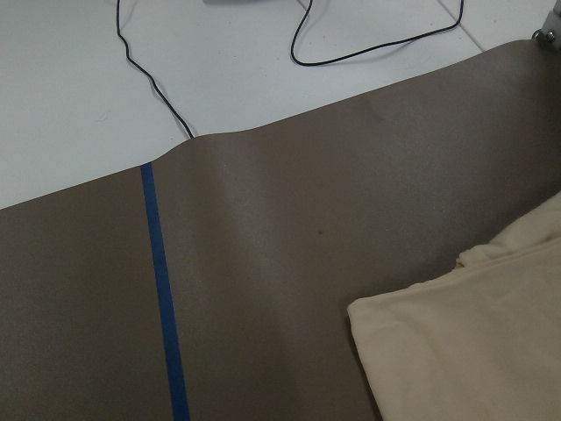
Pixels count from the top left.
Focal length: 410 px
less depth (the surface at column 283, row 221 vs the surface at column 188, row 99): surface at column 283, row 221
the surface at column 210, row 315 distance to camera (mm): 279
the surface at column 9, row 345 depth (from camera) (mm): 289
